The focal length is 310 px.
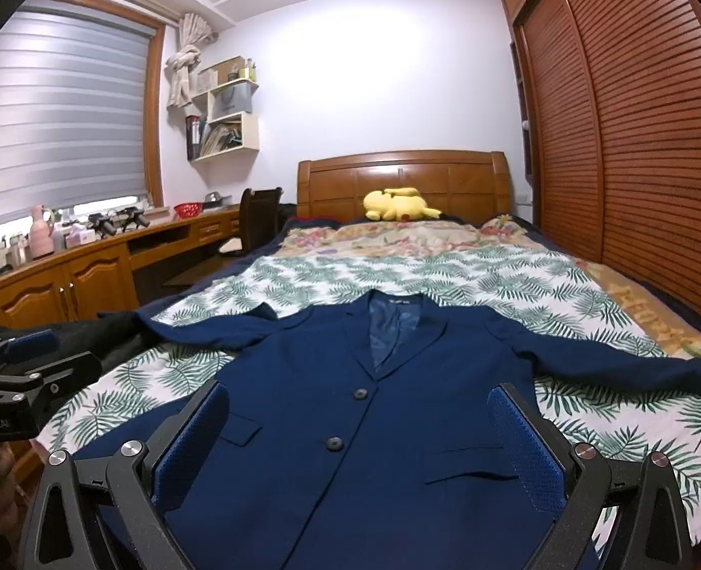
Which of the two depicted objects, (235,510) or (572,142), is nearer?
(235,510)

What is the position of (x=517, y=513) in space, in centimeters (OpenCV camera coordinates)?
(13.4, 18.6, 17.3)

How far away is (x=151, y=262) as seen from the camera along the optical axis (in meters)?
1.355

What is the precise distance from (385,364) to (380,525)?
29.6cm

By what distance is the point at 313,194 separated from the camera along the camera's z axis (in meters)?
2.106

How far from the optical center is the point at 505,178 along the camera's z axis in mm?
1831

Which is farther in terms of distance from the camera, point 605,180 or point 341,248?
point 341,248

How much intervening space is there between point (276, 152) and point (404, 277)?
173.8cm

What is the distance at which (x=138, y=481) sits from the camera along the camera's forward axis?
0.050m

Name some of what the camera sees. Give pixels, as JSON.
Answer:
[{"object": "bedspread", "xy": [469, 272]}]

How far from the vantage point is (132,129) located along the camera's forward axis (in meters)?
1.507

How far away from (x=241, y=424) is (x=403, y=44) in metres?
2.461

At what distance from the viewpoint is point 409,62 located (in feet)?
5.872

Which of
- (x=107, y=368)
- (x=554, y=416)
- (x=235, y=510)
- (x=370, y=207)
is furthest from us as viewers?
(x=370, y=207)

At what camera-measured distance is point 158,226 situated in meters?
1.400

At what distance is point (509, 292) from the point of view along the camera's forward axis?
694mm

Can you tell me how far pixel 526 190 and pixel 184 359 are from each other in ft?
7.303

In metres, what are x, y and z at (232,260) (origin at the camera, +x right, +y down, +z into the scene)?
(-0.699, -0.150, 1.746)
